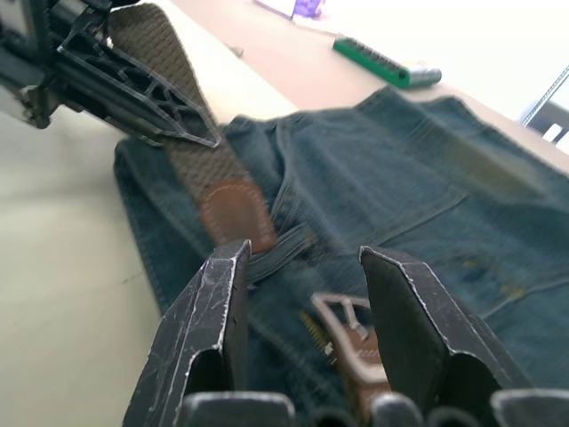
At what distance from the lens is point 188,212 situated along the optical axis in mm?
182

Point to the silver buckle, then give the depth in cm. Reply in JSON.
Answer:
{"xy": [341, 313], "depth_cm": 15.3}

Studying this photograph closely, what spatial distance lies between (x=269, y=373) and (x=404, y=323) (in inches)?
3.14

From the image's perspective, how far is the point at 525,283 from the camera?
0.223 metres

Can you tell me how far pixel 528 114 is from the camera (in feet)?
2.181

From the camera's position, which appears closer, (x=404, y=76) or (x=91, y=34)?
(x=91, y=34)

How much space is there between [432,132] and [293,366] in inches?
12.20

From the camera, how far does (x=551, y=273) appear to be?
9.26 inches

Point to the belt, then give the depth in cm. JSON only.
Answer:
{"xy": [182, 156], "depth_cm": 16.5}

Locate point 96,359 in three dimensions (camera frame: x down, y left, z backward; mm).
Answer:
(57, 72, -132)

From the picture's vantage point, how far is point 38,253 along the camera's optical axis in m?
0.157

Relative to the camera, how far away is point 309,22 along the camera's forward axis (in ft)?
1.997

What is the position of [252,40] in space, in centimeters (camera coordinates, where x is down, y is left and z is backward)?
(-23.1, 4.3, -46.6)

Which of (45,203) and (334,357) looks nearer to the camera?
(334,357)

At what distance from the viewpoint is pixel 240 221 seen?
16.2 centimetres

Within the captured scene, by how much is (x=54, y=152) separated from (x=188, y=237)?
0.110 m

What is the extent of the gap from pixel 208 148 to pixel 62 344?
10.2cm

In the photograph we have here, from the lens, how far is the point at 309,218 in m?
0.213

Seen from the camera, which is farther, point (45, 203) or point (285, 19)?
point (285, 19)
